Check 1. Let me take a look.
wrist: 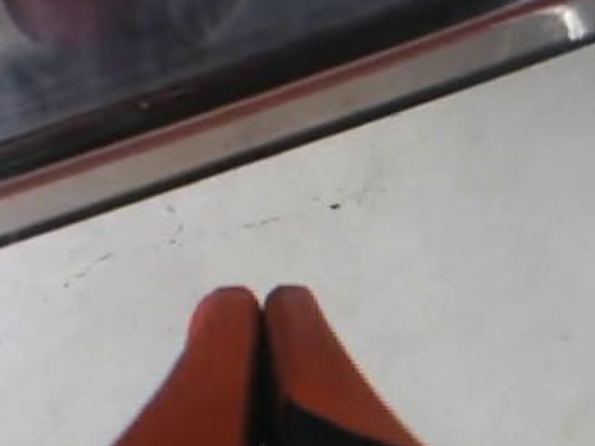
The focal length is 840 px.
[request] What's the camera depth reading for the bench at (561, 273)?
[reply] Looks like 20.2 cm.
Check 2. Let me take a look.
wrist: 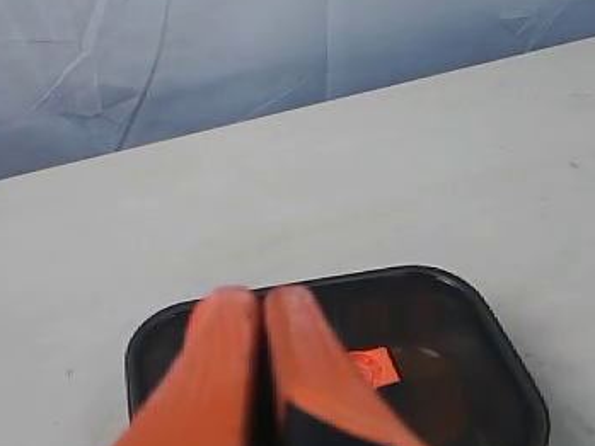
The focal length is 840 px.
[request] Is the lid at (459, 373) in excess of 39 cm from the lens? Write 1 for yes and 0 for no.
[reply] 1
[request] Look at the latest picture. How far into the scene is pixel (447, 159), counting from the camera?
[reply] It's roughly 75.2 cm from the lens.
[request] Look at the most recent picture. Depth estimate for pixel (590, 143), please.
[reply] Roughly 77.1 cm.
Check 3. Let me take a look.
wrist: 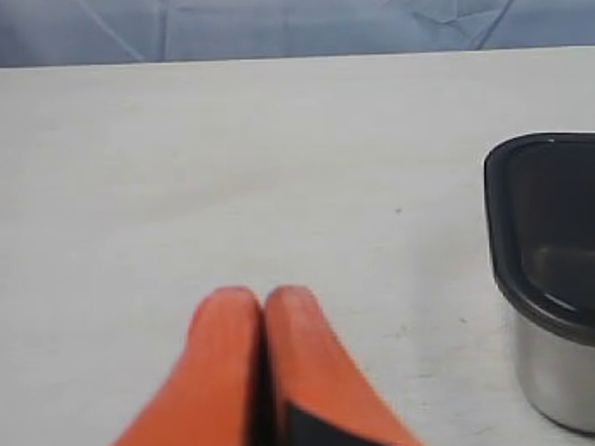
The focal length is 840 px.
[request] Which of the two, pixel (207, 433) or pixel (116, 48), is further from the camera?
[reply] Looks like pixel (116, 48).
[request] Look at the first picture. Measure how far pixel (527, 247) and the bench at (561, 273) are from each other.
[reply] 1.0 cm or so.
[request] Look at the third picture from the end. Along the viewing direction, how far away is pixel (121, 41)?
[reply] 18.8 cm from the camera.
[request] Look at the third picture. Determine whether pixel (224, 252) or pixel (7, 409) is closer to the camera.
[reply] Looks like pixel (7, 409).
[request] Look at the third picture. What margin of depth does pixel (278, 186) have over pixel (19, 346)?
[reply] By about 11.4 cm.
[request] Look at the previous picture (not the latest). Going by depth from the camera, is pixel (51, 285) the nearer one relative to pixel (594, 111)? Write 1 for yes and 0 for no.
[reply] 1
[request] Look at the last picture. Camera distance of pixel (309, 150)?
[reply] 55.3 cm from the camera.
